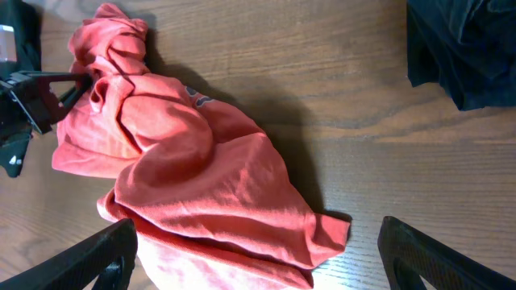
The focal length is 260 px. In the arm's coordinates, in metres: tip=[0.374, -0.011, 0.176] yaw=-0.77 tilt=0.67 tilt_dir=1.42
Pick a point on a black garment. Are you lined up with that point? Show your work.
Black garment: at (461, 31)
Going straight down, the gripper lands at: (333, 195)
Offset right in the image ≈ 0.089 m
Offset up in the image ≈ 0.108 m
Image right, in the arm's axes = (cos(yaw), sin(yaw)) = (cos(-0.77), sin(-0.77)) = (0.718, -0.696)
Image up, in the arm's axes = (-sin(yaw), cos(yaw)) = (0.696, 0.718)
Move = offset right · image right + offset up · image up = 0.089 · (0.718, -0.696) + 0.108 · (0.696, 0.718) = (0.139, 0.016) m
Goal = tip + move = (0.374, -0.011) + (0.139, 0.016) = (0.513, 0.005) m
Distance to move = √(0.139² + 0.016²) = 0.140 m
Lined up (within 0.02 m)? 0.140 ≥ 0.02, so no
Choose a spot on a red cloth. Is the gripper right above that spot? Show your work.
Red cloth: at (234, 234)
Going straight down, the gripper lands at: (333, 195)
Offset right in the image ≈ -0.068 m
Offset up in the image ≈ -0.028 m
Image right, in the arm's axes = (cos(yaw), sin(yaw)) = (cos(-0.77), sin(-0.77)) = (0.718, -0.696)
Image up, in the arm's axes = (-sin(yaw), cos(yaw)) = (0.696, 0.718)
Move = offset right · image right + offset up · image up = -0.068 · (0.718, -0.696) + (-0.028) · (0.696, 0.718) = (-0.068, 0.027) m
Goal = tip + move = (0.374, -0.011) + (-0.068, 0.027) = (0.306, 0.016) m
Distance to move = √((-0.068)² + 0.027²) = 0.073 m
Lined up (within 0.02 m)? 0.073 ≥ 0.02, so no
